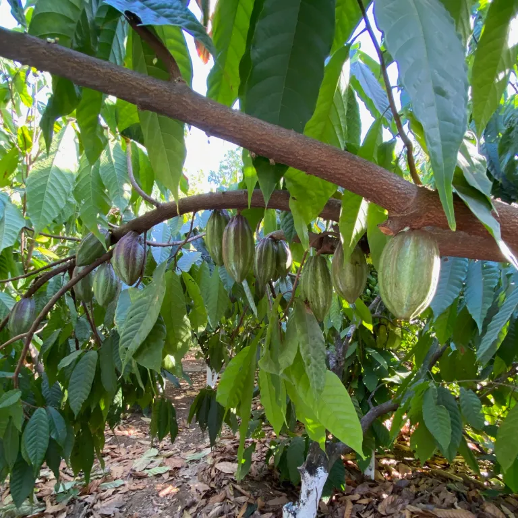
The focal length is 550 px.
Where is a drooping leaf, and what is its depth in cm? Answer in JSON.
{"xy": [52, 180], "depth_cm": 128.5}
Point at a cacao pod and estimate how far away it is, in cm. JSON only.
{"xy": [409, 273], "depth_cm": 91.4}
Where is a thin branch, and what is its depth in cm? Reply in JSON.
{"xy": [52, 305], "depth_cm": 144.4}
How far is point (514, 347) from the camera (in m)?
1.555
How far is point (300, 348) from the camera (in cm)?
107.0
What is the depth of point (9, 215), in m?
1.593
